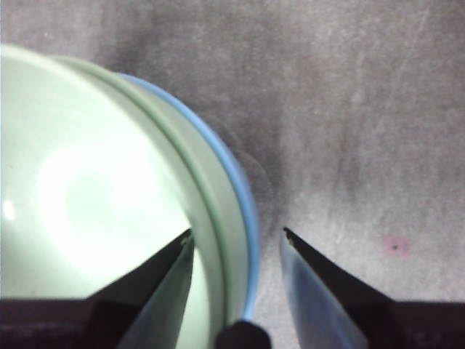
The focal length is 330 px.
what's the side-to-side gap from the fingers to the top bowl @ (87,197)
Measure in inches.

Left: 3.0 inches

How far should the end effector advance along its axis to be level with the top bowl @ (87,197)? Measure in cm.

3.5 centimeters

